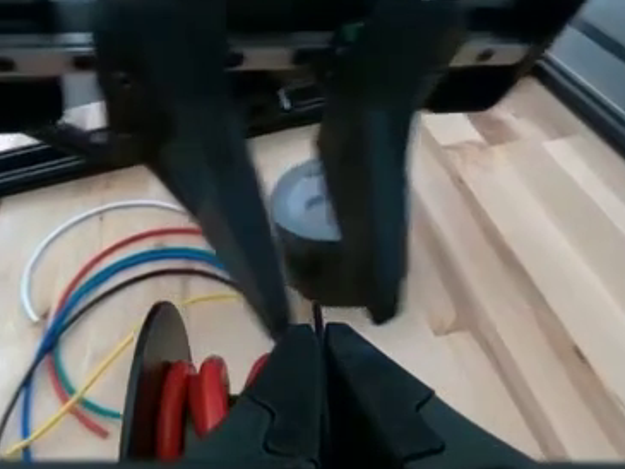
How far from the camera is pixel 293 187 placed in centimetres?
44.1

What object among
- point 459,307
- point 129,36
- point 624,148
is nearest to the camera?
point 129,36

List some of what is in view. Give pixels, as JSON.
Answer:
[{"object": "red cord", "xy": [178, 409]}]

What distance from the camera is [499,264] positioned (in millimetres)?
452

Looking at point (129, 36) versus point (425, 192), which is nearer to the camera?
point (129, 36)

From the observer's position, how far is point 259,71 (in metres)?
0.17

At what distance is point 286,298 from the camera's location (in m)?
0.12

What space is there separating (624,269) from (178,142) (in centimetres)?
40.2

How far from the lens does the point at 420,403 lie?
71mm

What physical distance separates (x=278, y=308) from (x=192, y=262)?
38.8cm

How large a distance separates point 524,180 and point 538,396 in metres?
0.23

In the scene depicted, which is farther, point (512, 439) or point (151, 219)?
point (151, 219)

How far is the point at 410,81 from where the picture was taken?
0.481 ft

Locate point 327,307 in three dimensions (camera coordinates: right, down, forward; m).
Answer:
(0.011, 0.058, 0.440)

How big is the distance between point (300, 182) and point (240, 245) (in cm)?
32.8

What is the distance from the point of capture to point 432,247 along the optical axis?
47.5cm

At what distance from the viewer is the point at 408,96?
146 millimetres

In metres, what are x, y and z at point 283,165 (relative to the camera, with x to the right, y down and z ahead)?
(-0.032, -0.074, 0.592)
